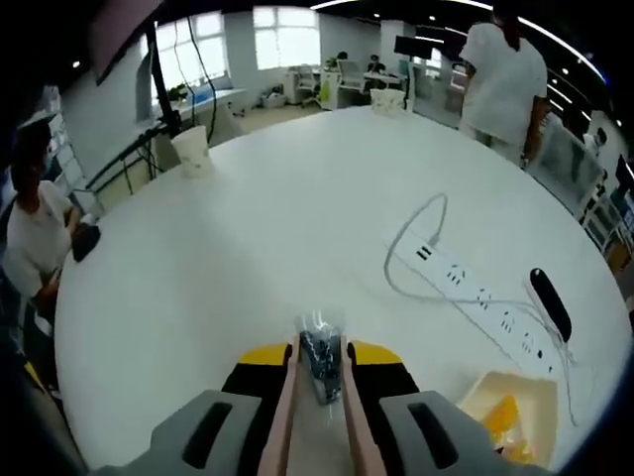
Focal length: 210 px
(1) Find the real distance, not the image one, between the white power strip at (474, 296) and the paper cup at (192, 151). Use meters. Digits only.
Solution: 0.463
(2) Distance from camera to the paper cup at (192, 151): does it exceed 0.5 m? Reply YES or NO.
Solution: NO
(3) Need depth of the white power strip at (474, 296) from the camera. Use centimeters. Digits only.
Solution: 16.8
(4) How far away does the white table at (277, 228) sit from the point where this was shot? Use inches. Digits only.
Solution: 9.2
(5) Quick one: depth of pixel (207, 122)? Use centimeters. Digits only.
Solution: 160.3
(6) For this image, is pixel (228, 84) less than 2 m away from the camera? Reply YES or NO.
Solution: NO
